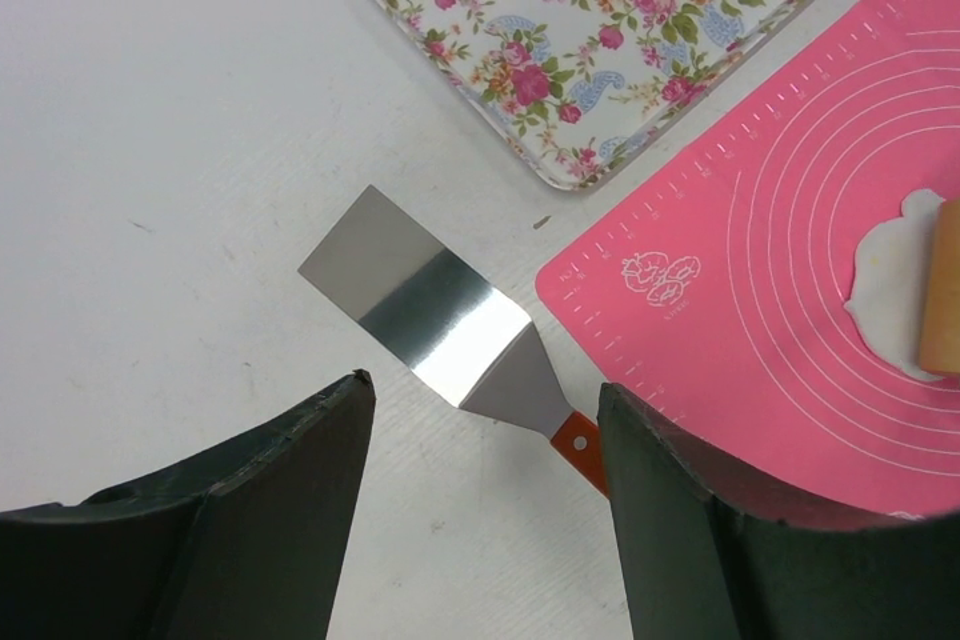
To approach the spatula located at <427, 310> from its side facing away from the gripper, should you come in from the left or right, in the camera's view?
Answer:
left
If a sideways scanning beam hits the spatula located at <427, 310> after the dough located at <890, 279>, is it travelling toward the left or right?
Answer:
left
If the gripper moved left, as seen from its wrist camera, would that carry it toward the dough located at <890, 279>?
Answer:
no
